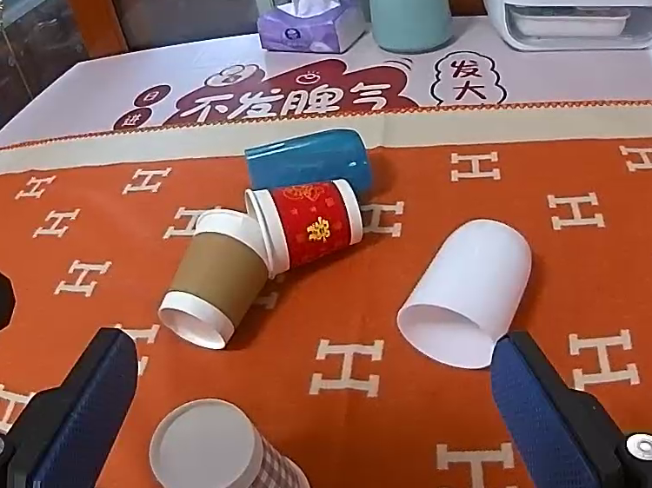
Question: Which of the purple tissue pack or the white cup near (466, 297) is the shorter distance from the camera?
Answer: That's the white cup.

Question: Straight-line distance, the purple tissue pack near (331, 30) to the white cup near (466, 297), in centimetres?
Answer: I'd say 53.1 cm.

